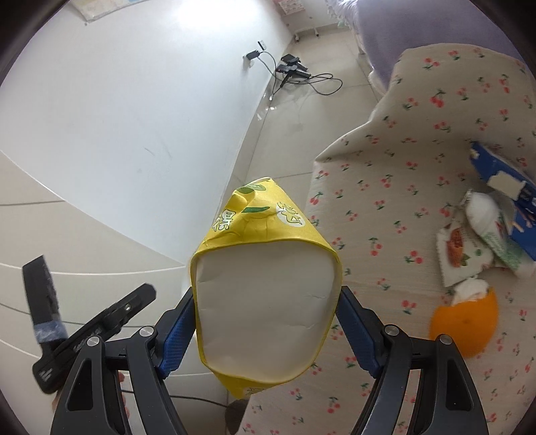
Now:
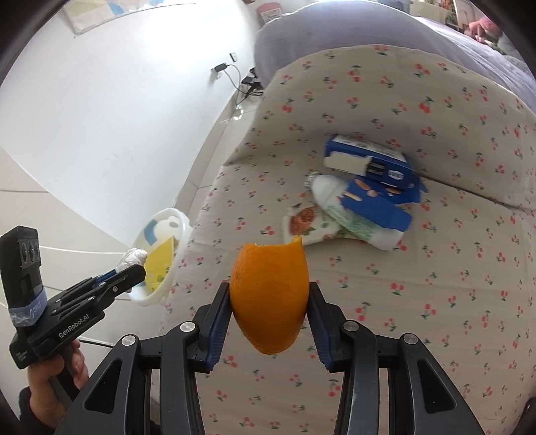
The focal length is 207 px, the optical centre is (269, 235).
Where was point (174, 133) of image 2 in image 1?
[214, 124]
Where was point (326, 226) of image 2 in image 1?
[480, 254]
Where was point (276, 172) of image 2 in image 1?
[402, 177]
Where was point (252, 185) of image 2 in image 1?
[376, 192]
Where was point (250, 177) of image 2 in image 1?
[369, 181]
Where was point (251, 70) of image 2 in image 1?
[284, 59]
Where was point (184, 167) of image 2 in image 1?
[228, 162]
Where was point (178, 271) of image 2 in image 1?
hidden
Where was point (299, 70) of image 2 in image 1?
[446, 58]
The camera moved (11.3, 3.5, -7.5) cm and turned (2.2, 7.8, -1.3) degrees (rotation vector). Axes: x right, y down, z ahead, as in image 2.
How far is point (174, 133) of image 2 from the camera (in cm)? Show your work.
Match in image 1: (214, 124)
Lens distortion: too large to triangulate
Depth by eye: about 72.7 cm
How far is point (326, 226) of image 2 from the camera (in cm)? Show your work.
Match in image 1: (480, 254)
Lens distortion: too large to triangulate
Depth by eye: about 20.9 cm
